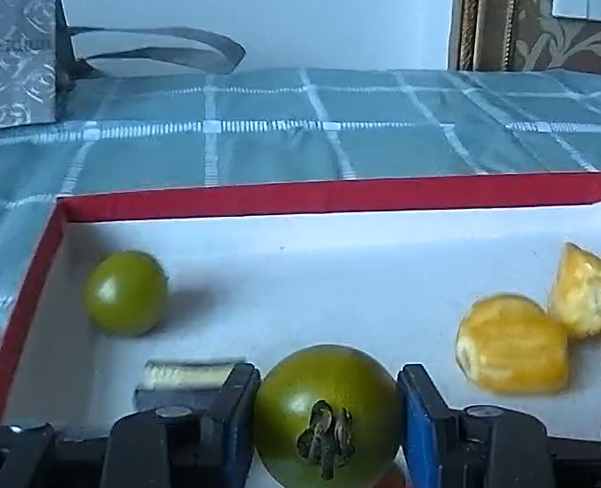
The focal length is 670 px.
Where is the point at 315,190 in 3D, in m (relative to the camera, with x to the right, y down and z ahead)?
(0.007, -0.027, 0.335)

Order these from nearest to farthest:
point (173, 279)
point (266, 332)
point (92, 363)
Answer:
point (92, 363) < point (266, 332) < point (173, 279)

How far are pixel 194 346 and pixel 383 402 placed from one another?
0.151 meters

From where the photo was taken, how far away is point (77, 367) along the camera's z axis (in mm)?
253

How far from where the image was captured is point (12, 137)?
1.539ft

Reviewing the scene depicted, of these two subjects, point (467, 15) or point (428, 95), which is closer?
point (428, 95)

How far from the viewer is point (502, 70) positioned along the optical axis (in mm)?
759

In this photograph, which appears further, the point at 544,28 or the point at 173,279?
the point at 544,28

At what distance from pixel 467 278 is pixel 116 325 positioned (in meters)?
0.166

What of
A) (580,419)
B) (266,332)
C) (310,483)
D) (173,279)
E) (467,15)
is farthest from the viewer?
(467,15)

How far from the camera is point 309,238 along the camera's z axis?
0.336 meters

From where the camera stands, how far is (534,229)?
0.353m

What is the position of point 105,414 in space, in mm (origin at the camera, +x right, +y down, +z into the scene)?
(-71, 62, 232)

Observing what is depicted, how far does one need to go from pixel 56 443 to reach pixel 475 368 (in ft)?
0.605

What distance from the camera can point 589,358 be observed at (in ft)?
0.875

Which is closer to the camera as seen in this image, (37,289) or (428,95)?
(37,289)

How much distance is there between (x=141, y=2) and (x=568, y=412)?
2.174ft

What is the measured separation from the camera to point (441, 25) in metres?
0.745

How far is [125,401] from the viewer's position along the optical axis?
0.785ft

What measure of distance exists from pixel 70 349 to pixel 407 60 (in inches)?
25.29

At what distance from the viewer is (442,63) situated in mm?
760

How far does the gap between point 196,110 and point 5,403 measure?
1.195 feet

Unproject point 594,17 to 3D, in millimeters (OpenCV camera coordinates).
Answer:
(367, -283, 745)
